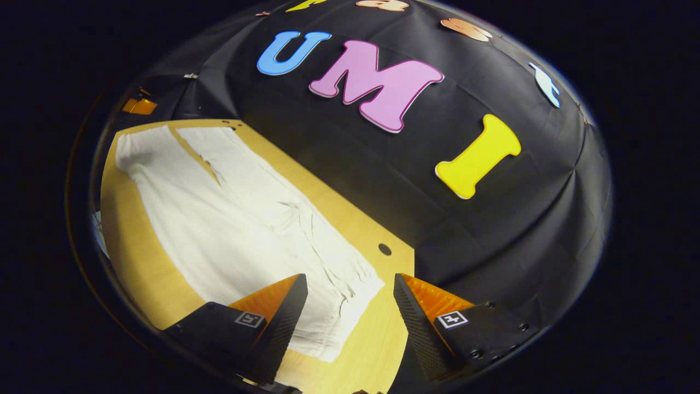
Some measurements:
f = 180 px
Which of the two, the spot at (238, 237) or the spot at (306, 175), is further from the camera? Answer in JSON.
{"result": "spot at (306, 175)"}

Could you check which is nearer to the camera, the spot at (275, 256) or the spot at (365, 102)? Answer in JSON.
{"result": "spot at (275, 256)"}

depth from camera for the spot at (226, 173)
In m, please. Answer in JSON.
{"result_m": 0.372}

